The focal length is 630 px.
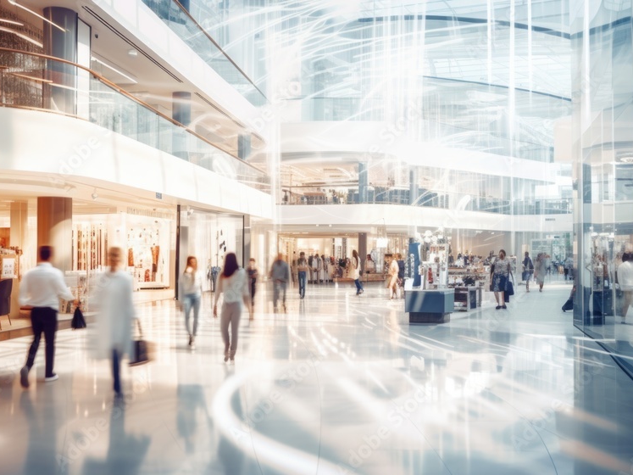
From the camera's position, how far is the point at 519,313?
56.8 feet

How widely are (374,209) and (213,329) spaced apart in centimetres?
2306

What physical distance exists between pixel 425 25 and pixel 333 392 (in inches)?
1271

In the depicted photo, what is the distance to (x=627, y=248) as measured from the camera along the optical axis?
382 inches

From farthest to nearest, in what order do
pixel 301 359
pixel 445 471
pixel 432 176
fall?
pixel 432 176
pixel 301 359
pixel 445 471

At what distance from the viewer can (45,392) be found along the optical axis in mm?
7136

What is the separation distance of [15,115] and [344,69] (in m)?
29.4

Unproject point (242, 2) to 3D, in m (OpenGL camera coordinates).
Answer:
(-3.42, 10.93, -29.11)

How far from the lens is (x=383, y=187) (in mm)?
36232

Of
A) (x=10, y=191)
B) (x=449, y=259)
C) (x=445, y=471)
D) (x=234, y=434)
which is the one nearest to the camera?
(x=445, y=471)

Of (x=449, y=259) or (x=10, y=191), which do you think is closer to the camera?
(x=10, y=191)

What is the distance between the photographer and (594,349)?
10.7 m

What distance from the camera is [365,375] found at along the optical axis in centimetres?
810

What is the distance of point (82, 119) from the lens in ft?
40.5

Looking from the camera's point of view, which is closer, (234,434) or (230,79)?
(234,434)

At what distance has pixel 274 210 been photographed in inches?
1139

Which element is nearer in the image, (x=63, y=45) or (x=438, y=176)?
(x=63, y=45)

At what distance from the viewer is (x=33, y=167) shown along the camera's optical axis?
1133 centimetres

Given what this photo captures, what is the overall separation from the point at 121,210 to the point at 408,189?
20.2 m

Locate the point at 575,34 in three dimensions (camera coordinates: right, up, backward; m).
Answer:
(5.93, 4.64, -14.29)

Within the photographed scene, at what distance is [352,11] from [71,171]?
26.5 m

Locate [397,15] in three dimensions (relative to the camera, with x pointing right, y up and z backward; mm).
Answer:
(4362, 12001, -33885)

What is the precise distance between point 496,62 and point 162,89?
25.4 metres
